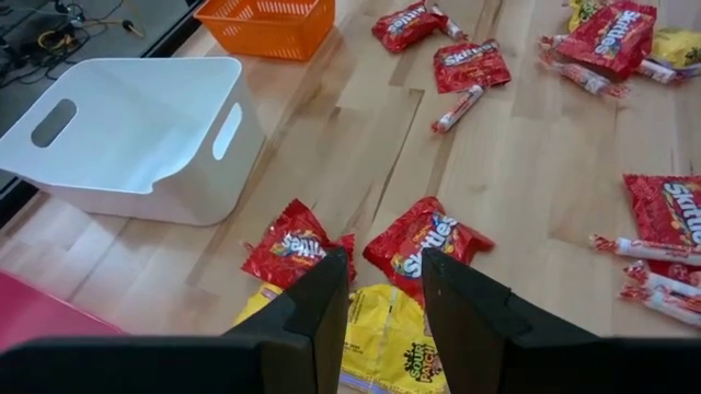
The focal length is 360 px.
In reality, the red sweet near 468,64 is 7.2 cm wide.
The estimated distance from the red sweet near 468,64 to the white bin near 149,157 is 35.2 cm.
